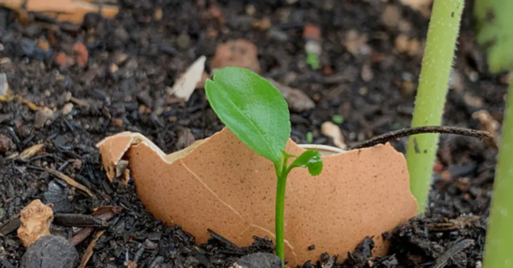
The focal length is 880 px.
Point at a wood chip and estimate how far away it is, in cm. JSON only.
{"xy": [70, 181], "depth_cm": 14.0}
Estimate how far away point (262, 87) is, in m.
0.124
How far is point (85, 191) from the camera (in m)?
0.139
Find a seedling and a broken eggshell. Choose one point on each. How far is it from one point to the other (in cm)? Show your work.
Seedling: pixel (260, 127), depth ≈ 12.1 cm
Broken eggshell: pixel (250, 192), depth ≈ 13.0 cm
Offset across the image ≈ 1.0 cm
Depth offset = 13.0 - 12.1 = 0.9 cm
Total distance = √(offset across the image² + depth offset²) = √(1.0² + 0.9²) = 1.3 cm
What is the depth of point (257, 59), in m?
0.199
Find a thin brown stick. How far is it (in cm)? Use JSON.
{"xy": [423, 131], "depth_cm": 13.0}
